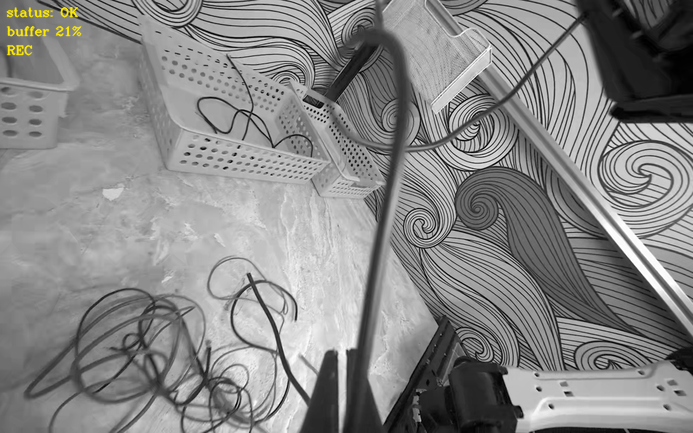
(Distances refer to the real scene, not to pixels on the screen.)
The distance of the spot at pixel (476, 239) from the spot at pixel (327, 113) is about 0.547 m.
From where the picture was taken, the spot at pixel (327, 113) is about 0.753 m away.
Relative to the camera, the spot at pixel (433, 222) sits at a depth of 0.688 m.
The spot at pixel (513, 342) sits 0.605 m from the camera.
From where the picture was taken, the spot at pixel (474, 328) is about 0.651 m away.
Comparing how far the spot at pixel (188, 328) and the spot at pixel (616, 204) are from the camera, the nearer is the spot at pixel (188, 328).
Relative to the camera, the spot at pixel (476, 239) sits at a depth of 0.632 m.
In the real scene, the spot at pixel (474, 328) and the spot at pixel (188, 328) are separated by 0.671 m, point to point.
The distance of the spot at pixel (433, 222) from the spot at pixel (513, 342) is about 0.336 m.
